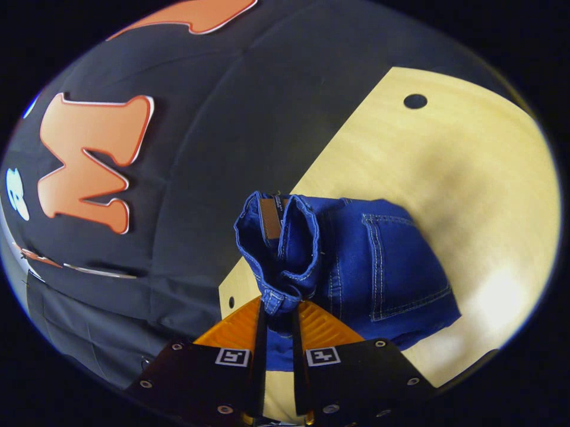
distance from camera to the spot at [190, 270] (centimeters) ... 54.2
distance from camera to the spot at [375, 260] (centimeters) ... 14.4
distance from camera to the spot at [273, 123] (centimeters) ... 31.8
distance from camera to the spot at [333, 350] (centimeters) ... 6.0
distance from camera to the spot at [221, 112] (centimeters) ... 26.3
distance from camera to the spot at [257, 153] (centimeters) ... 35.4
